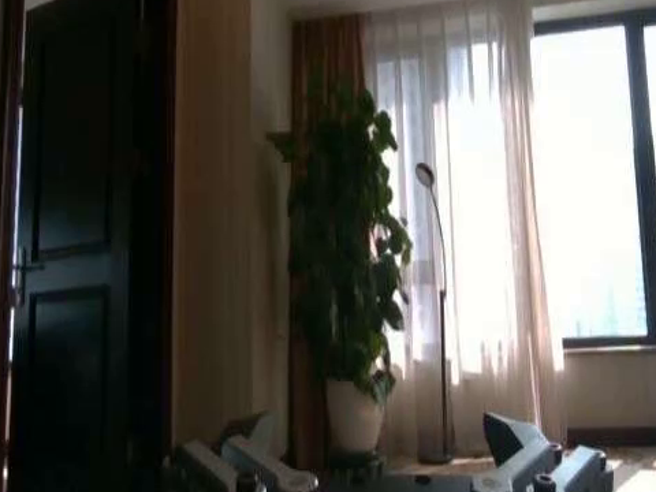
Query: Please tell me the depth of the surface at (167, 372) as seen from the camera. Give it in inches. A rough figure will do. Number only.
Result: 86
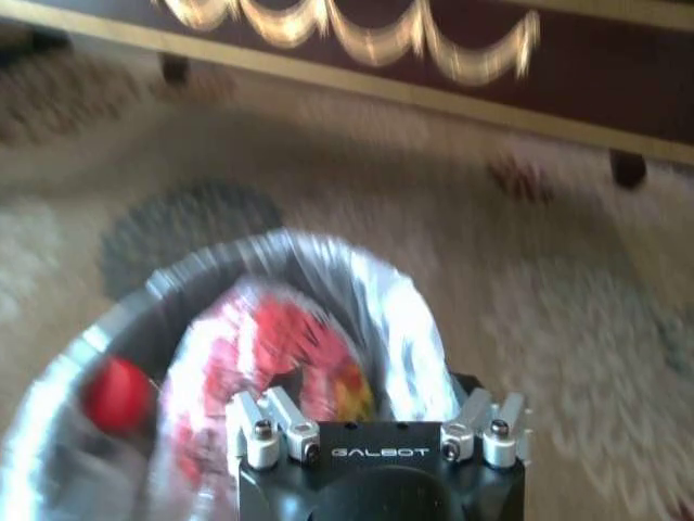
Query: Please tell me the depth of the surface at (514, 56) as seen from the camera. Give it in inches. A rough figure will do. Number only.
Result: 15
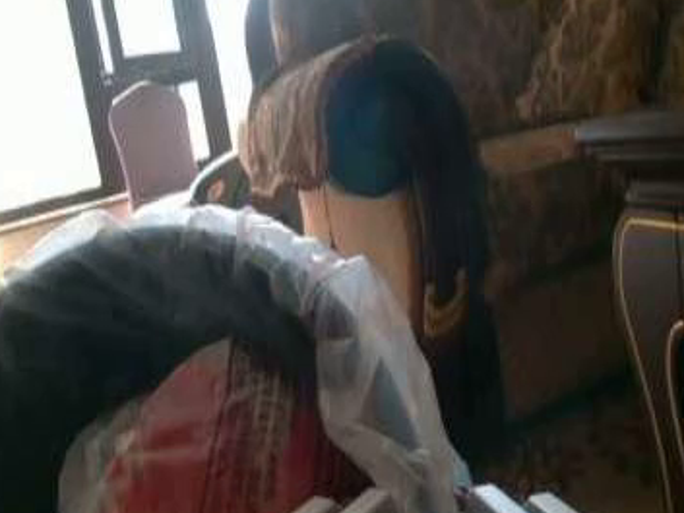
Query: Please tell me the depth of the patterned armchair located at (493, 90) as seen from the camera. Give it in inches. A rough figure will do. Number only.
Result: 71
